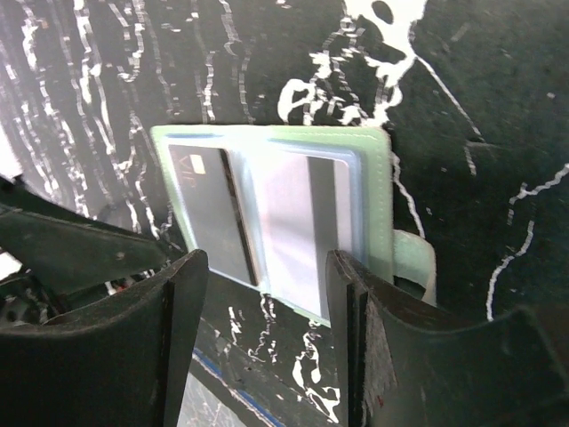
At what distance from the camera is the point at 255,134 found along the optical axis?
0.533 feet

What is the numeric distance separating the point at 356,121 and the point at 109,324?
0.347 feet

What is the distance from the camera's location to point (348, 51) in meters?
0.123

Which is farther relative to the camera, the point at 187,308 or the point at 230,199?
the point at 230,199

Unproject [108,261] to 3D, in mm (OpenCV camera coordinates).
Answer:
(-93, 24, 182)

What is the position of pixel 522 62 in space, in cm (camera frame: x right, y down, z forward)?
(6.4, -4.1, 9.3)

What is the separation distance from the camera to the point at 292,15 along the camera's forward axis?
132mm

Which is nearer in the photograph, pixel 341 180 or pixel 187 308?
pixel 187 308

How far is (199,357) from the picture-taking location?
0.363 meters

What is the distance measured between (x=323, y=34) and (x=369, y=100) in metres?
0.030

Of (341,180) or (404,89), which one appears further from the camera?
(341,180)

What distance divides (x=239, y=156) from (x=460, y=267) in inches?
4.21

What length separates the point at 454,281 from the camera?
13.3 cm

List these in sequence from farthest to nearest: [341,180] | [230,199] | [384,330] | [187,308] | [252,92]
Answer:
[230,199] > [252,92] > [341,180] > [187,308] > [384,330]

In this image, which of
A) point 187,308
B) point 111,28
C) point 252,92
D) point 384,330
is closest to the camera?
point 384,330

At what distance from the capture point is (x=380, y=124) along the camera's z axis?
0.126 metres

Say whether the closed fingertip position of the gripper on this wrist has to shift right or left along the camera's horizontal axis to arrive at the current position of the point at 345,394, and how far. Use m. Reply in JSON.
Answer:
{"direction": "right", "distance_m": 0.027}

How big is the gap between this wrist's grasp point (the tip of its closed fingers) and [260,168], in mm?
42

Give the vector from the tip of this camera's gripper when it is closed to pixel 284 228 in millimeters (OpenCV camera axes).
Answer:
(8, -11, 21)

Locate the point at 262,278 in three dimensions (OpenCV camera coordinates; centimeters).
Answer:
(-1.3, 3.6, 20.2)

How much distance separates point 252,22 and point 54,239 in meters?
0.140

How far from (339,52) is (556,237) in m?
0.093

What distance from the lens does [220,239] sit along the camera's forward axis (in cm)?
21.1

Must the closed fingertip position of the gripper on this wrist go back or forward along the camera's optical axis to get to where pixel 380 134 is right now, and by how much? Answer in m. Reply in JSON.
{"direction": "back", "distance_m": 0.028}

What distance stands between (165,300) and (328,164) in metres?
0.079

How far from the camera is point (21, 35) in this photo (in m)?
0.319

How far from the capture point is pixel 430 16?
0.335 feet
